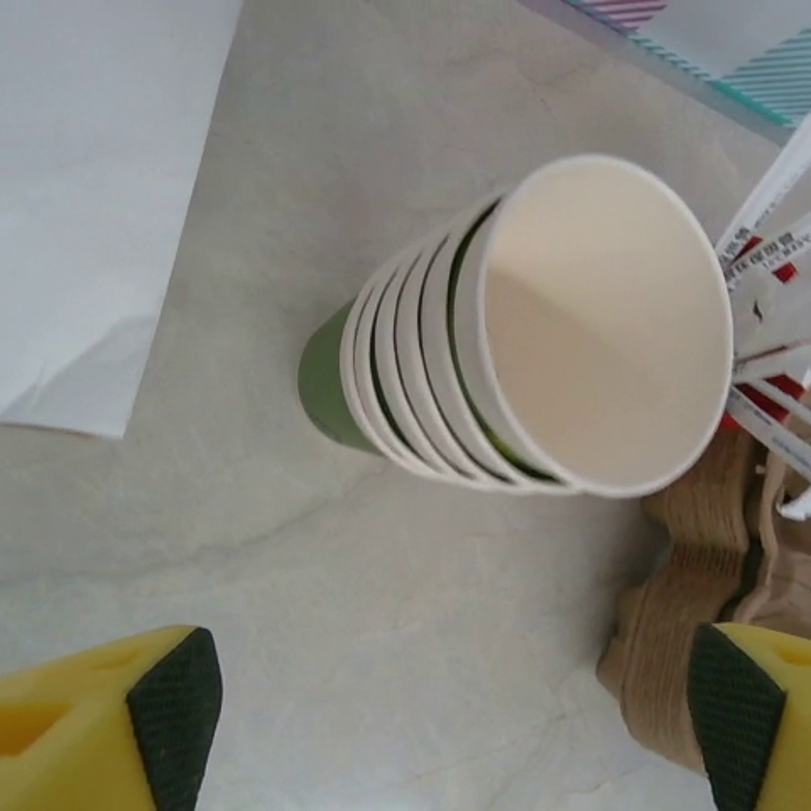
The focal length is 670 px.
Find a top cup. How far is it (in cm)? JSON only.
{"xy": [590, 311], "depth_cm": 20.6}
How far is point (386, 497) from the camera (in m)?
0.343
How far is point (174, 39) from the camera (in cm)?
24.3
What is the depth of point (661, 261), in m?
0.203
